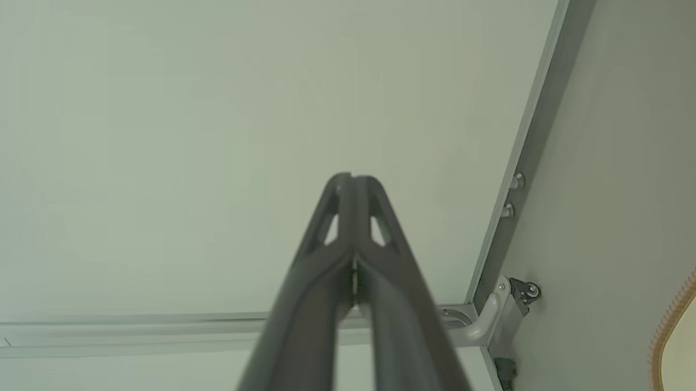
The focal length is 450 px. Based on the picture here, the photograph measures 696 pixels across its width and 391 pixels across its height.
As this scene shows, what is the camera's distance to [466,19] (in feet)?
2.378

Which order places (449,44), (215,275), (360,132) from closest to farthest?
(449,44) → (360,132) → (215,275)

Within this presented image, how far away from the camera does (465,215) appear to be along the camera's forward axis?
99.6 cm

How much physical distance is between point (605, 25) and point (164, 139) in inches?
31.24

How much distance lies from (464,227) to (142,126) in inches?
27.64

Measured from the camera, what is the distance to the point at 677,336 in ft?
1.459

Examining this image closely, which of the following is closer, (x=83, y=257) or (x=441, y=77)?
(x=441, y=77)

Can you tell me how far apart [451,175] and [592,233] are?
27.4 centimetres

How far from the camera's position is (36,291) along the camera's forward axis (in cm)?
102.5

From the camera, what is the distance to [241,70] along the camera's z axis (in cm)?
74.8

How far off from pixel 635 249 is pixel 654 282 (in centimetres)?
5.4

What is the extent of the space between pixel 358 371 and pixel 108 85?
29.81 inches

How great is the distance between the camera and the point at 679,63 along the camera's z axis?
0.580 m

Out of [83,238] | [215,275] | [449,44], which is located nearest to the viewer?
[449,44]

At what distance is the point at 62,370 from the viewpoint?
3.092 feet

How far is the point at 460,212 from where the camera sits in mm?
991

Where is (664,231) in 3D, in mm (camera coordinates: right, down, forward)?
(441, 51, 630)

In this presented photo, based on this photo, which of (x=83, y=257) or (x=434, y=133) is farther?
(x=83, y=257)

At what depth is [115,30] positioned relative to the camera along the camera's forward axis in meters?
0.685

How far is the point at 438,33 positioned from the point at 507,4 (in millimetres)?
121

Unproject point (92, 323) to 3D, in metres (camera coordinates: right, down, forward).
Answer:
(-0.603, 0.301, 1.066)

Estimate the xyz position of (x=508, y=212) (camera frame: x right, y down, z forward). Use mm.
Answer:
(372, 39, 1050)

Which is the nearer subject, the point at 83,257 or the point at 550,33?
the point at 550,33
